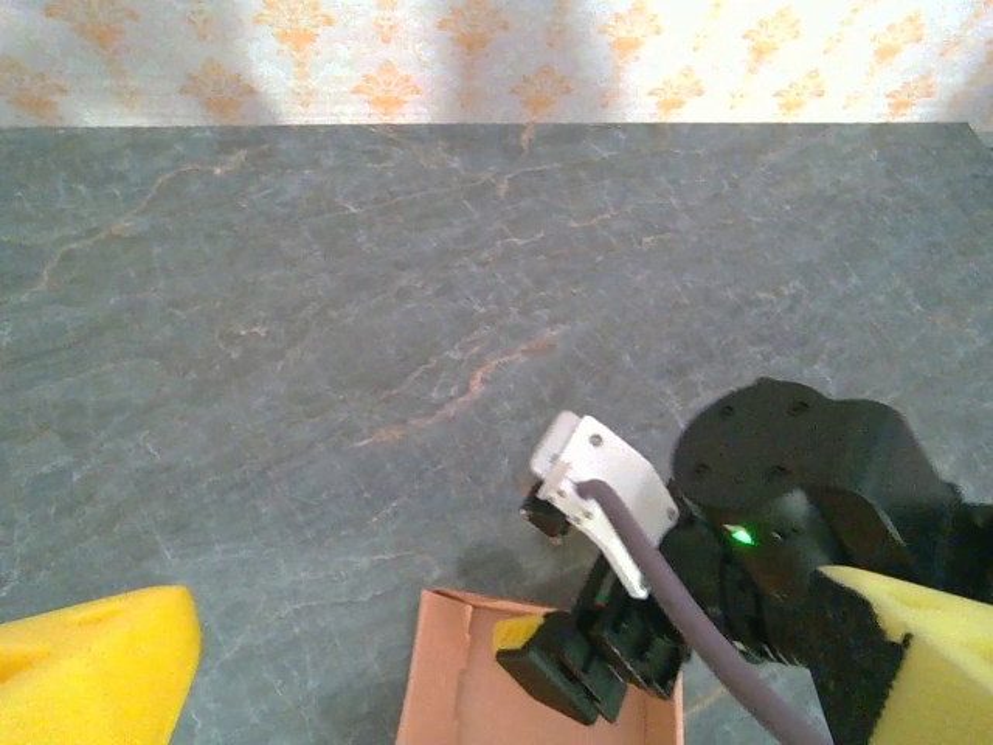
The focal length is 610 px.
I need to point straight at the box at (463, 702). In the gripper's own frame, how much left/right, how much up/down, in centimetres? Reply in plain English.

Aligning the claw with the box at (463, 702) in the end effector's frame takes 1.9cm to the left and 25.5cm down.

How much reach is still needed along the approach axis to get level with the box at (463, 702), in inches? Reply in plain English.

The remaining forward travel before the fingers are even with the box at (463, 702) is 6.5in.

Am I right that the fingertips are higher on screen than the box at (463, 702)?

Yes.

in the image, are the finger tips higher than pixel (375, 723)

Yes.

